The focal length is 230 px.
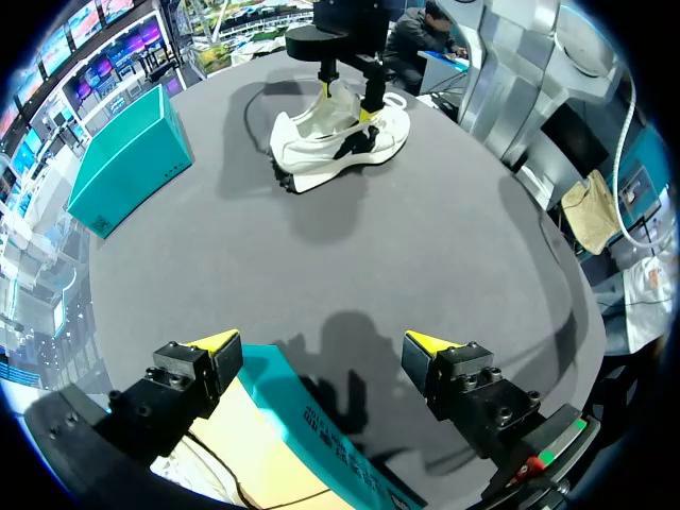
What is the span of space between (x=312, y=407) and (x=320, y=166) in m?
0.324

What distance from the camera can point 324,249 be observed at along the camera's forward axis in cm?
31.4

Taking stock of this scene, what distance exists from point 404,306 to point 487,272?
15.8 centimetres

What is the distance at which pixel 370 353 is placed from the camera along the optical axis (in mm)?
259

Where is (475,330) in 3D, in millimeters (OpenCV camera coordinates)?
(205, 110, 264)

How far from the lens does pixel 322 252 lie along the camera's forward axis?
12.28 inches

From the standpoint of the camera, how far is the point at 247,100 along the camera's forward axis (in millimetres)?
492

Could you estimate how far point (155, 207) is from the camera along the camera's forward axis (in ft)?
1.145

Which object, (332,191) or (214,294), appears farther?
(332,191)

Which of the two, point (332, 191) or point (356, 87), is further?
point (356, 87)

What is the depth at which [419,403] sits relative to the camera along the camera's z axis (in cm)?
22.9

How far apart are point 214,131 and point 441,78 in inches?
48.43

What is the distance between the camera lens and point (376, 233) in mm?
324

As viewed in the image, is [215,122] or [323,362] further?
[215,122]

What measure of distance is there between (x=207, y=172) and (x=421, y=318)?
455 millimetres

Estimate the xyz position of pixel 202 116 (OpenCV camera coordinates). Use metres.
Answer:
(-0.376, -0.397, 0.476)

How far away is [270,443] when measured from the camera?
0.204 metres
